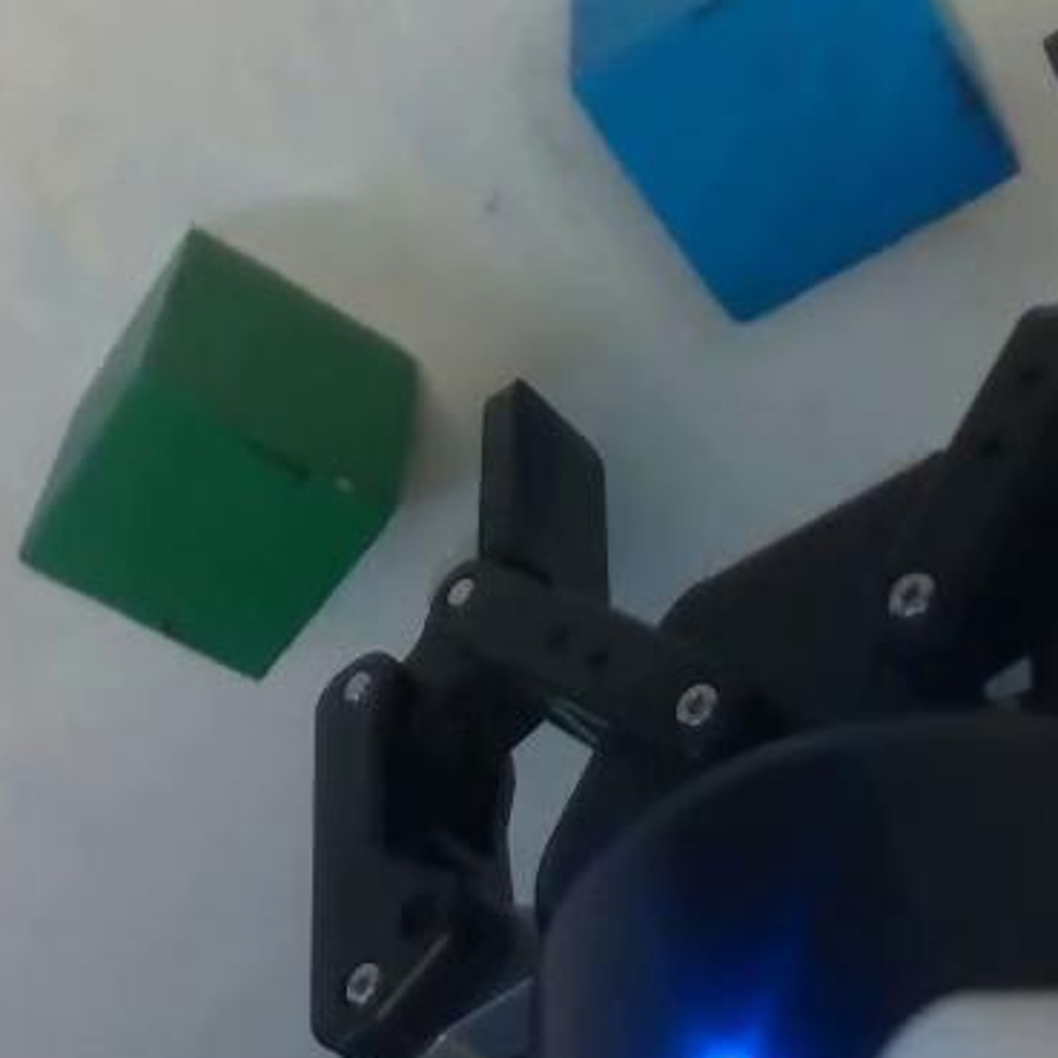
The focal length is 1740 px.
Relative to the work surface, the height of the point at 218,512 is 5 cm.
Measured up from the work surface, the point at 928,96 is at 5 cm.
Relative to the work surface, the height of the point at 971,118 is 5 cm.
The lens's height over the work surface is 28 cm.
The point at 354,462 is 4 cm above the work surface.
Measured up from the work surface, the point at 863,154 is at 5 cm.
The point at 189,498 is 5 cm above the work surface.
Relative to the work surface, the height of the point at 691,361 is 0 cm.
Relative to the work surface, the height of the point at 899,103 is 5 cm.
